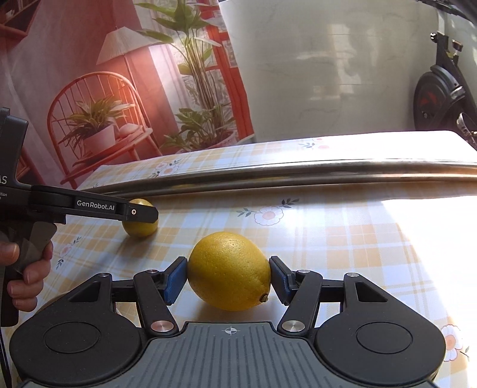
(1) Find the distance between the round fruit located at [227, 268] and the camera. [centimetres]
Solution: 12 cm
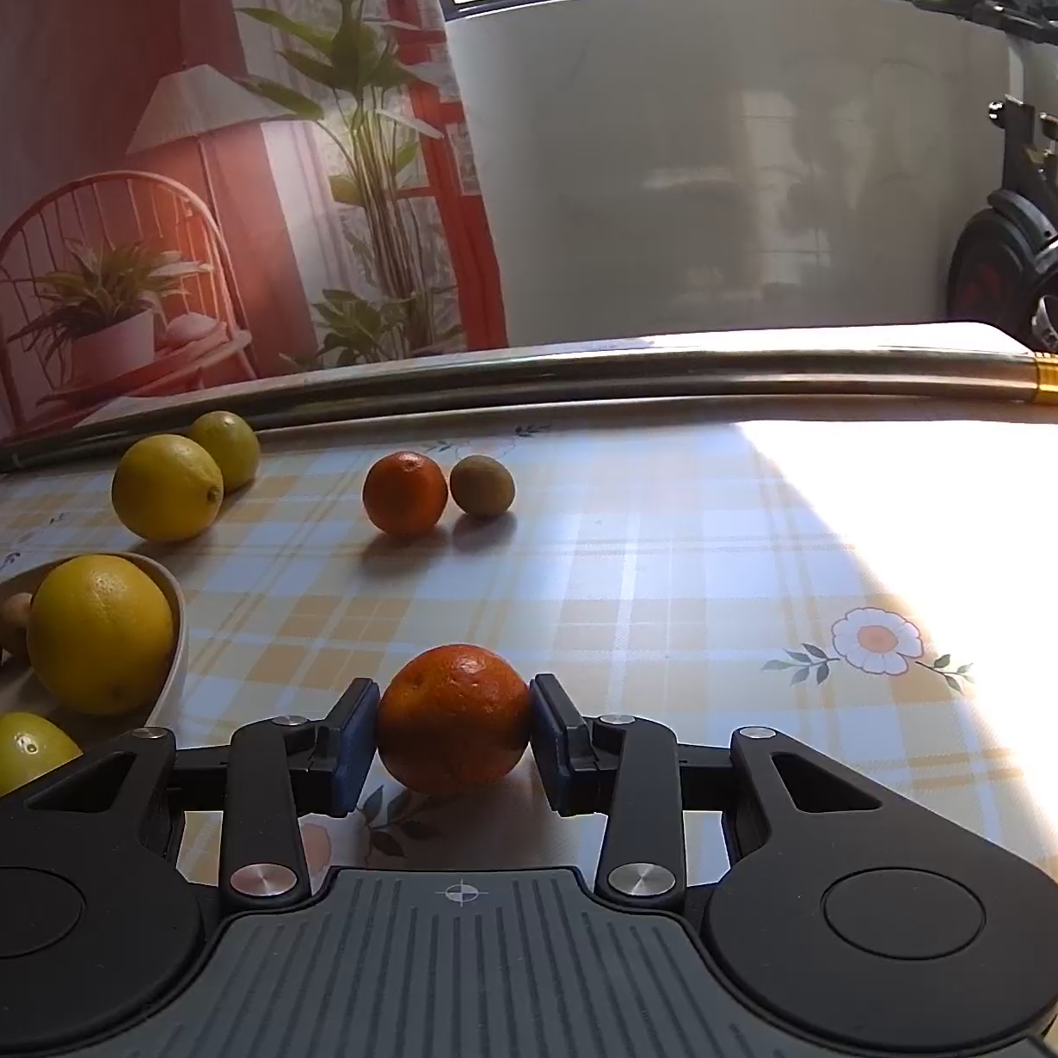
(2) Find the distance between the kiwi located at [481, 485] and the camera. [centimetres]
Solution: 26 cm
